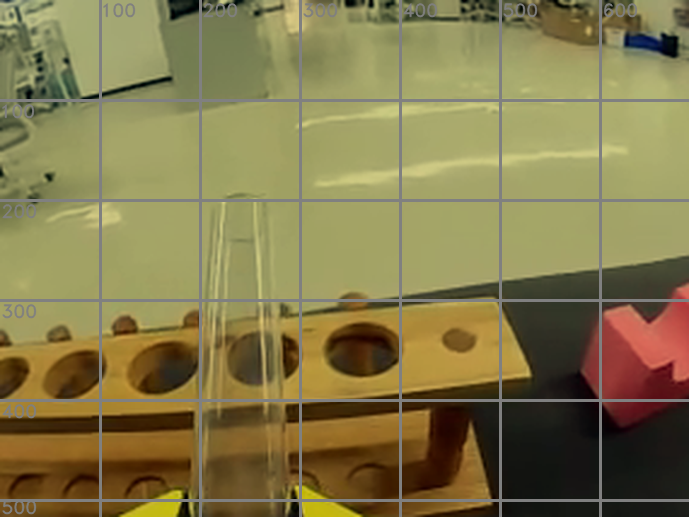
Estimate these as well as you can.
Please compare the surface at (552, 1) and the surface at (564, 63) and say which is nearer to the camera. The surface at (564, 63)
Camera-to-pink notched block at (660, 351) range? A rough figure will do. 0.2 m
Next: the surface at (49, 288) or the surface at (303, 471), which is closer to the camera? The surface at (303, 471)
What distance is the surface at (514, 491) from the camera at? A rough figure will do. 0.2 m
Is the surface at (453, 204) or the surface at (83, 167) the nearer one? The surface at (453, 204)
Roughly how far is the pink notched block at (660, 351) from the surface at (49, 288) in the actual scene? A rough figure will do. 2.0 m
